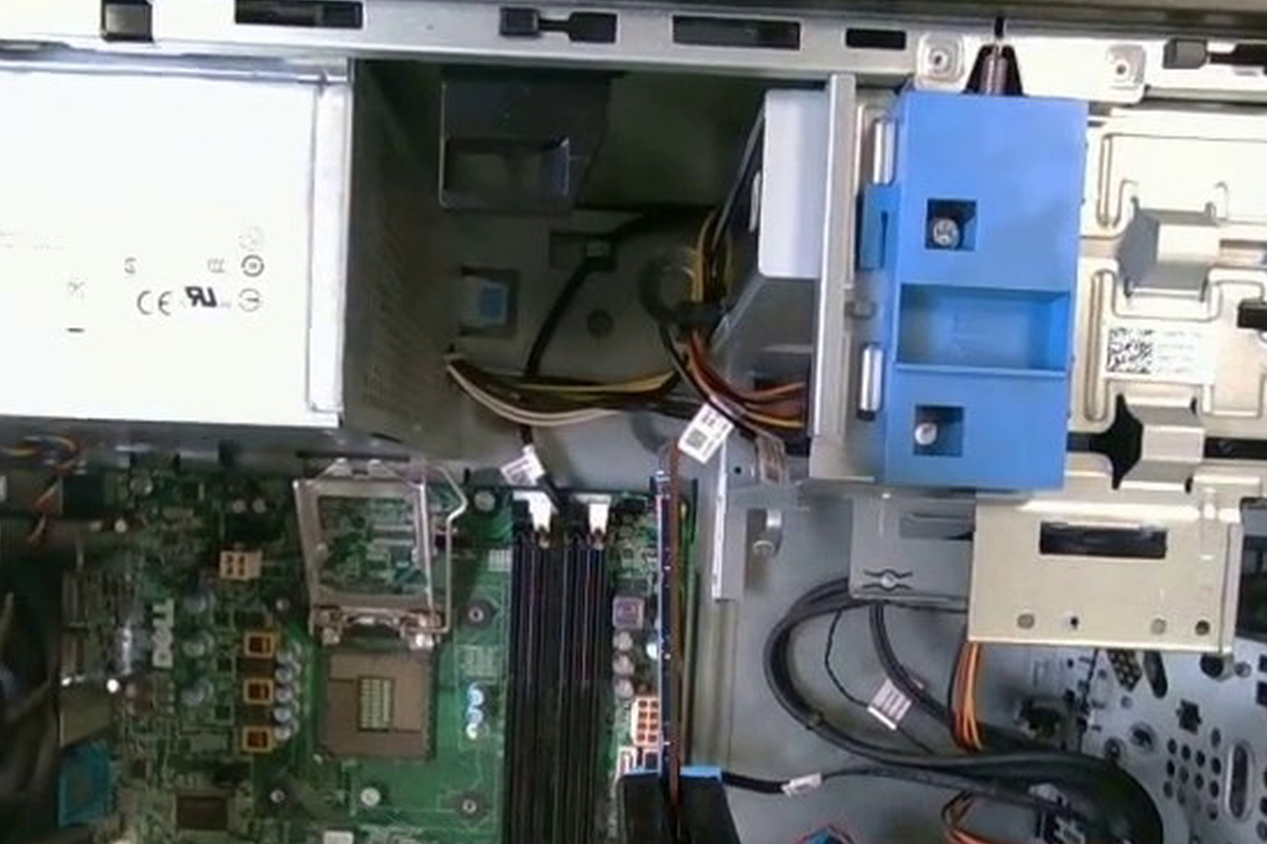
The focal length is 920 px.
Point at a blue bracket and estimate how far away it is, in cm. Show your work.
Location: (976, 274)
Endpoints: (953, 487), (976, 97)
Apparent size = sqrt((976 - 953)**2 + (487 - 97)**2) = 391 px
Real size ~ 8.2 cm
Distance from the camera = focal length * real size / apparent size = 920 * 8.2 / 391 = 19.3 cm
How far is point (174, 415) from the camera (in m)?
0.21
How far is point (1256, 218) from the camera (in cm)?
20.1
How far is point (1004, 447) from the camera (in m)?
0.19
